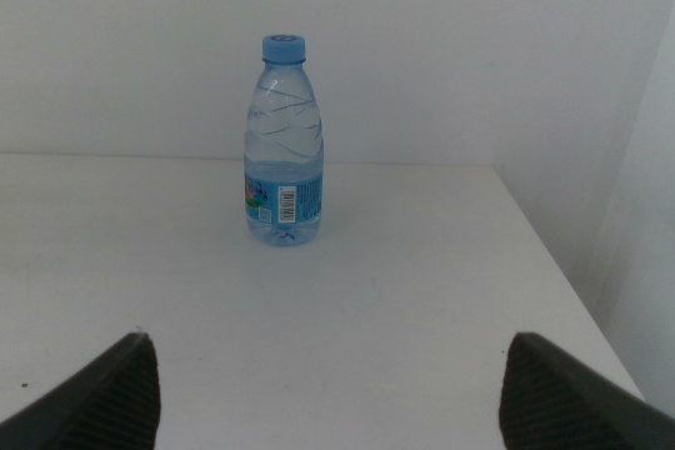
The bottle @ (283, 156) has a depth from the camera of 442 mm.
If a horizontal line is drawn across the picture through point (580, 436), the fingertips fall above it.
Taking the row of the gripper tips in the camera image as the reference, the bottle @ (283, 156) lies above it.
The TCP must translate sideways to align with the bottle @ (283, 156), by 21 mm left.
